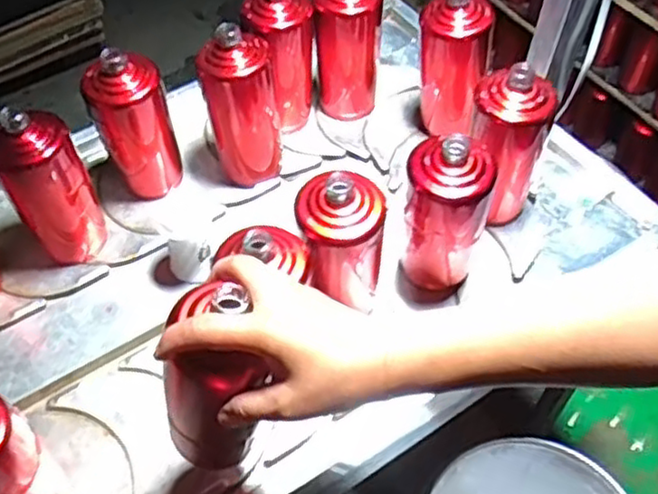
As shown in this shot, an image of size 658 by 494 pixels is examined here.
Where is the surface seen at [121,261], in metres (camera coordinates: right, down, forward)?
(-0.238, 0.016, 0.807)

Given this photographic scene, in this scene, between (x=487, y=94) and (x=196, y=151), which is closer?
(x=487, y=94)

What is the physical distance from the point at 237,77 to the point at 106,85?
13.9cm

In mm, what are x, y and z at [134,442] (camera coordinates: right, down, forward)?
(-189, 190, 687)

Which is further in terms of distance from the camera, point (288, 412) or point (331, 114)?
point (331, 114)

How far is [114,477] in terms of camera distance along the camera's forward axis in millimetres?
667

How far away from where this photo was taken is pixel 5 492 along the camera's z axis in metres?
0.570

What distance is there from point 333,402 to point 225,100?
1.485 feet

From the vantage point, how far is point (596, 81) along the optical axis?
156.2cm

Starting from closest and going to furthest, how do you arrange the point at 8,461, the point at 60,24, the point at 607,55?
the point at 8,461 → the point at 607,55 → the point at 60,24

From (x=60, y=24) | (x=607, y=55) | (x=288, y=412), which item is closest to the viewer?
(x=288, y=412)

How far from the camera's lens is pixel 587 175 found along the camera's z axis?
874 millimetres

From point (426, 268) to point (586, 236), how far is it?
0.668ft

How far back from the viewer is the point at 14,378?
70.8 cm

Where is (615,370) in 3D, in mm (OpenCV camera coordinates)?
(153, 66, 381)

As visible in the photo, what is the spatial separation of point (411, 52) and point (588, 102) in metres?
0.778

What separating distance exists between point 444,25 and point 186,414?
20.40 inches

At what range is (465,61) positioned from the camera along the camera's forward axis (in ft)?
2.861

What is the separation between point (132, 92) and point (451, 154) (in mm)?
351

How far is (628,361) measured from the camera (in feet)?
1.235

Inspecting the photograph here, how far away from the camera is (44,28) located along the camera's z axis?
1.994 m

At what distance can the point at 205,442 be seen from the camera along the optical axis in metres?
0.525

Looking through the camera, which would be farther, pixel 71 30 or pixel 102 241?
pixel 71 30
